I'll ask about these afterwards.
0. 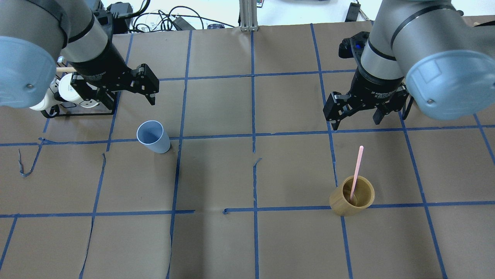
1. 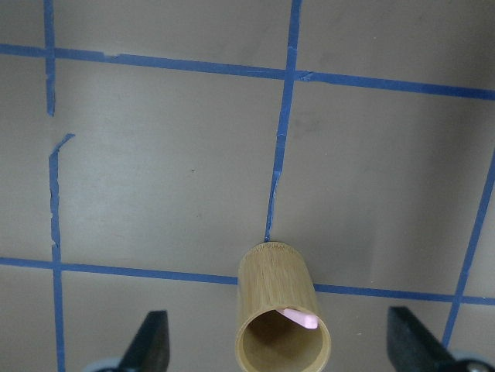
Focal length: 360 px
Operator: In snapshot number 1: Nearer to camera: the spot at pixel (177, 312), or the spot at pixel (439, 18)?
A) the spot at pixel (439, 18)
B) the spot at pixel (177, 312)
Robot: A) the spot at pixel (439, 18)
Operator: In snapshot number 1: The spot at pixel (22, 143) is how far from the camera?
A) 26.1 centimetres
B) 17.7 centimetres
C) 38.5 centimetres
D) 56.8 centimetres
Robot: C) 38.5 centimetres
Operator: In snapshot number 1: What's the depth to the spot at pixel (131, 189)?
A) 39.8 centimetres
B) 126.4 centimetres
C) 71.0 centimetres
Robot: A) 39.8 centimetres
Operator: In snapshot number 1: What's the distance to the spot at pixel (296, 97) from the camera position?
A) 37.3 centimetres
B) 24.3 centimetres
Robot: A) 37.3 centimetres
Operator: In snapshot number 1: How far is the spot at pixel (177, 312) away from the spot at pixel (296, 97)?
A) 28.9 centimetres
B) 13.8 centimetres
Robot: A) 28.9 centimetres
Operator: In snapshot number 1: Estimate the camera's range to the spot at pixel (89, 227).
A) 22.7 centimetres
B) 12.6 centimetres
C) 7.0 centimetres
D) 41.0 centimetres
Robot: D) 41.0 centimetres
